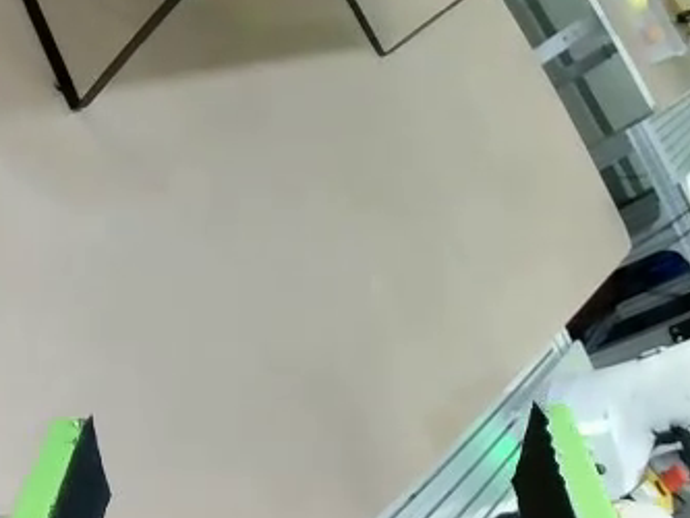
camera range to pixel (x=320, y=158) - 67.1 cm
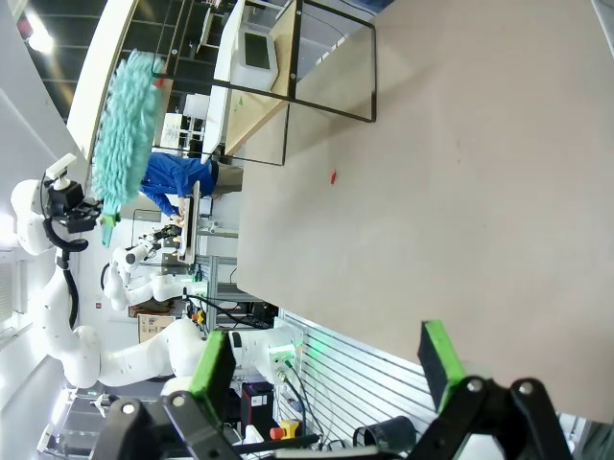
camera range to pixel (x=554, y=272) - 27.0 cm
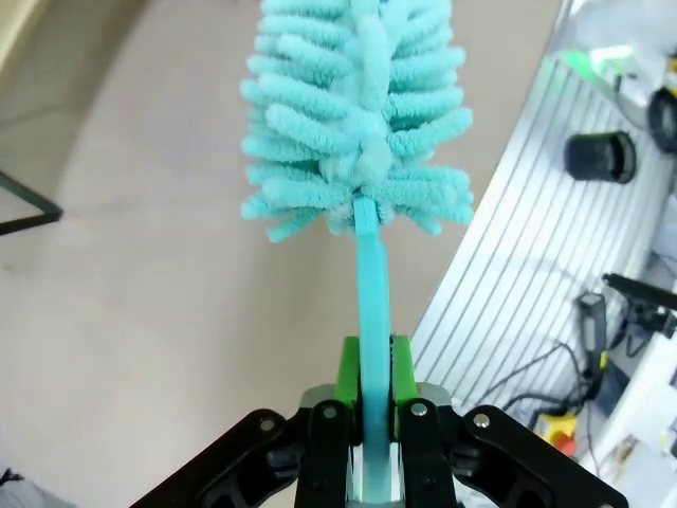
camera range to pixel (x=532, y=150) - 51.5 cm
